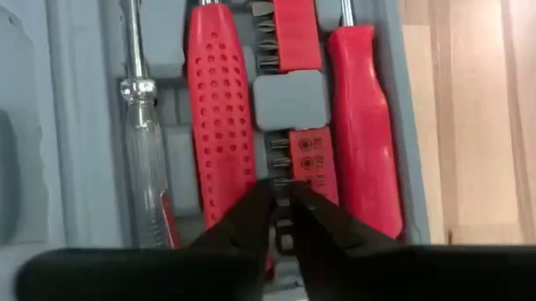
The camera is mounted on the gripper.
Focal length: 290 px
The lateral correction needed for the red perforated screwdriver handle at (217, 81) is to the left.
